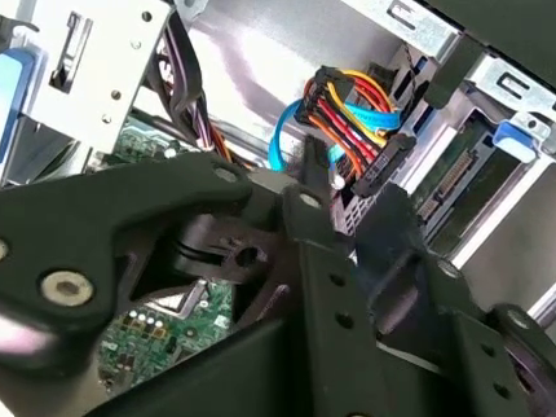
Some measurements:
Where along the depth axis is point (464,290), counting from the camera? 11.9 centimetres.
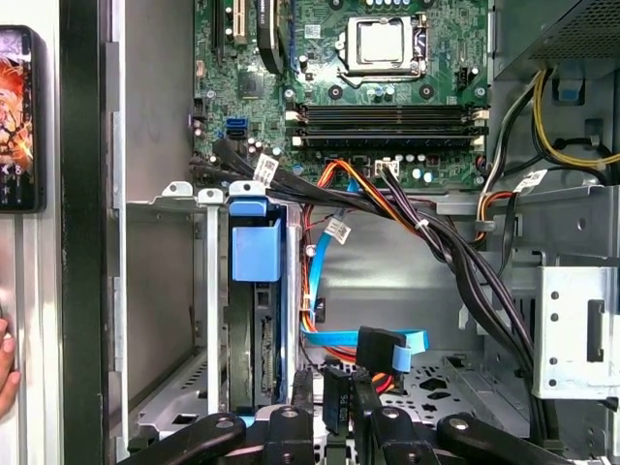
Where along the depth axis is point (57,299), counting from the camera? 35.5 centimetres.
